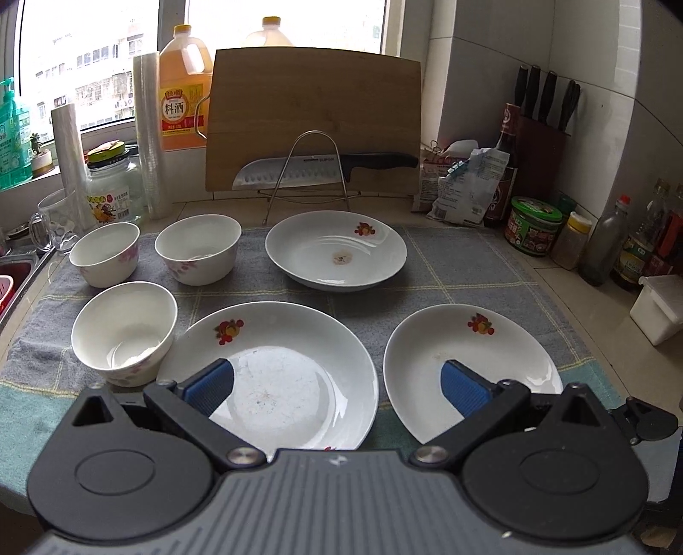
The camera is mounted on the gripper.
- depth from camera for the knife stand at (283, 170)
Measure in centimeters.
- 46.2 centimeters
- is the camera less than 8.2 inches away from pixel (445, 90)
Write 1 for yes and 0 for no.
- 0
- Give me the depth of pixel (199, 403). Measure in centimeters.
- 10.5 centimeters
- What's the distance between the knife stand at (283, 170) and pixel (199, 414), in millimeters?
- 444 millimeters
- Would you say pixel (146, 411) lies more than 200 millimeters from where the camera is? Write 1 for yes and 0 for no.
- 0
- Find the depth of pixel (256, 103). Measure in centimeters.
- 43.4 centimeters
